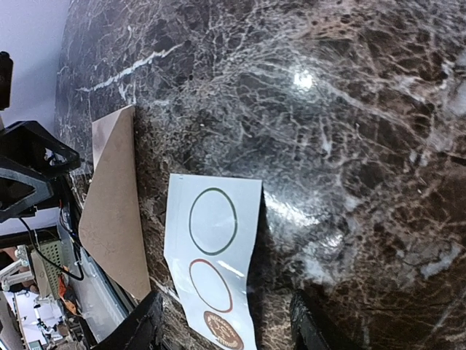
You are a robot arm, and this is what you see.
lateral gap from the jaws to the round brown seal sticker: 3 millimetres to the left.
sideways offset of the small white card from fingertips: 7 millimetres to the left.
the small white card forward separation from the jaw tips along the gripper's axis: 41 millimetres.
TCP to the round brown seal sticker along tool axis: 17 millimetres.
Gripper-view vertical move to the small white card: Up.
